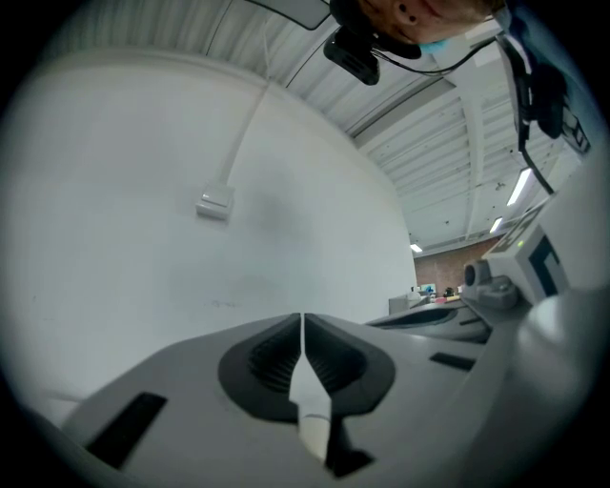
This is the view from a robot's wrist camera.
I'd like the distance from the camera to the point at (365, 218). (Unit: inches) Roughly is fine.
The point at (365, 218) sits 34 inches from the camera.
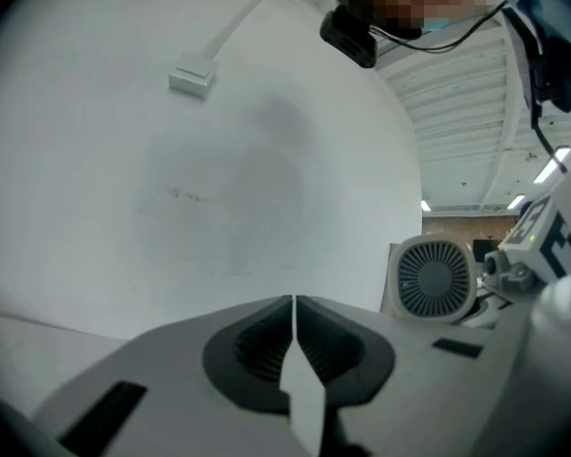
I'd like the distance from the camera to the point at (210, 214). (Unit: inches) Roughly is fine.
The point at (210, 214) sits 12 inches from the camera.
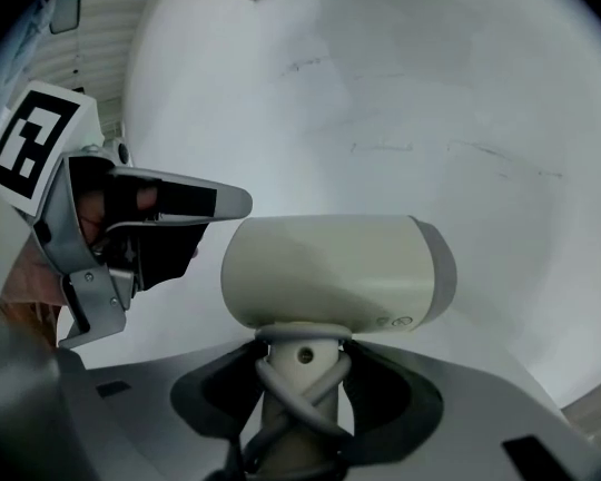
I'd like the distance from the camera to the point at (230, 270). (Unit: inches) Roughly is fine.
The point at (230, 270) sits 3 inches from the camera.
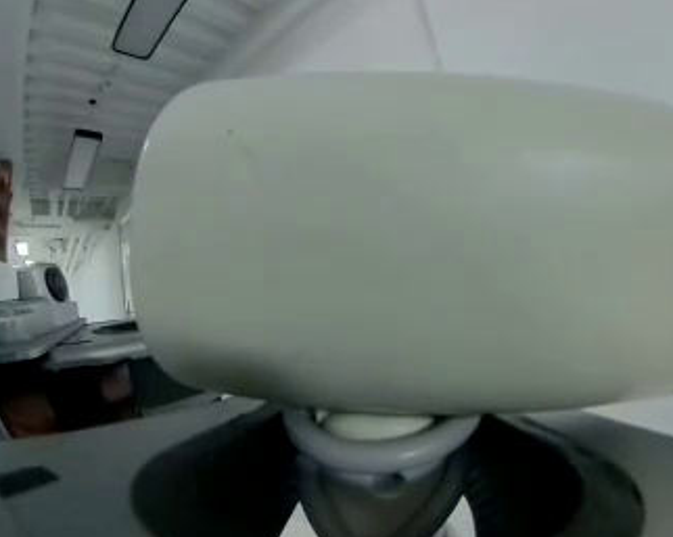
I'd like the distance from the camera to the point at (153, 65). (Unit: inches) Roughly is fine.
The point at (153, 65) sits 64 inches from the camera.
